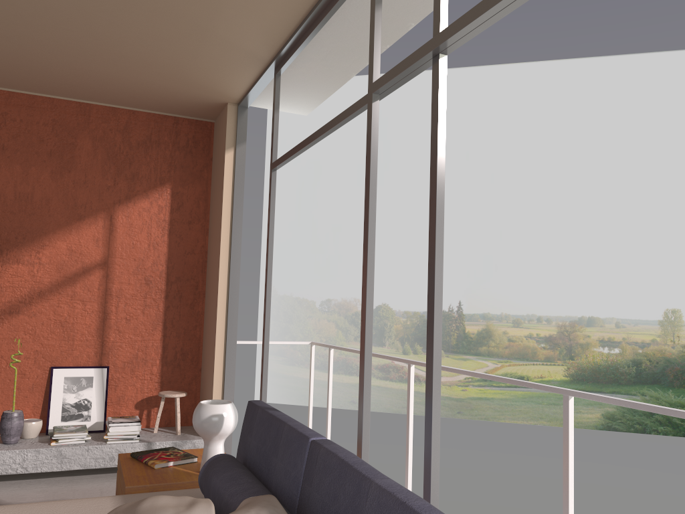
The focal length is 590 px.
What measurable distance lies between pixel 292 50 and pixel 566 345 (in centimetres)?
1838

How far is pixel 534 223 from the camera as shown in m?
20.7

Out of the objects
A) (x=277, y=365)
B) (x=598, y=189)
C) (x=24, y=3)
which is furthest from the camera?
(x=277, y=365)

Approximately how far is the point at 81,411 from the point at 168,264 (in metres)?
1.46

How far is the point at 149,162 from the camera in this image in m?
5.47

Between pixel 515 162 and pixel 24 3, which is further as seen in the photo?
pixel 515 162

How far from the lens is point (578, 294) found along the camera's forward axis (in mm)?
20053

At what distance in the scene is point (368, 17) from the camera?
3599 millimetres

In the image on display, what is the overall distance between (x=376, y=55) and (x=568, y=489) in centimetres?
207

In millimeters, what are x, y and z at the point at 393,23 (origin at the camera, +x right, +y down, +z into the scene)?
(313, -1443, 3673)

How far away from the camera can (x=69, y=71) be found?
15.1 feet

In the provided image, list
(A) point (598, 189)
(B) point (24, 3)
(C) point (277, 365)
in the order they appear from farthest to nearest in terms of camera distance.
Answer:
(C) point (277, 365), (A) point (598, 189), (B) point (24, 3)

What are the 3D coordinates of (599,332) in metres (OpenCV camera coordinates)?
(8.57, 2.51, 19.76)

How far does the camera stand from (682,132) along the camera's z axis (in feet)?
64.4

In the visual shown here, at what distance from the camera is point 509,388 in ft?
66.9

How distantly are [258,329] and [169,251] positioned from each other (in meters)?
18.0

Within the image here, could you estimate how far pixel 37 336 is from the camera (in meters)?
5.01

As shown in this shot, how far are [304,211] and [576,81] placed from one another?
10.9 metres

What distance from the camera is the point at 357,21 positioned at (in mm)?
3663

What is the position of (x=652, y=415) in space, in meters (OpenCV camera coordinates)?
(9.99, 5.10, 19.11)

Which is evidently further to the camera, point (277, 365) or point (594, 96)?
point (277, 365)

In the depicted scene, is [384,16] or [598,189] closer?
[384,16]

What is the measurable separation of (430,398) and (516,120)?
20605 mm
